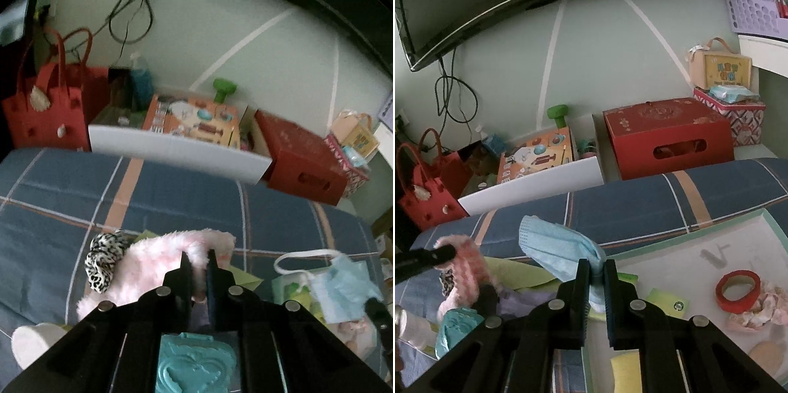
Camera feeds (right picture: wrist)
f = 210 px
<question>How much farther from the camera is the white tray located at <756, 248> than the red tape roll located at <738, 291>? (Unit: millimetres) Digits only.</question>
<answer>30</answer>
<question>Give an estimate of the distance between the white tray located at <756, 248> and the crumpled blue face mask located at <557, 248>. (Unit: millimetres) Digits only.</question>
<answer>271</answer>
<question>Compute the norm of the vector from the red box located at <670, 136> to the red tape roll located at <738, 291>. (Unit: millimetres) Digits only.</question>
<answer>379</answer>
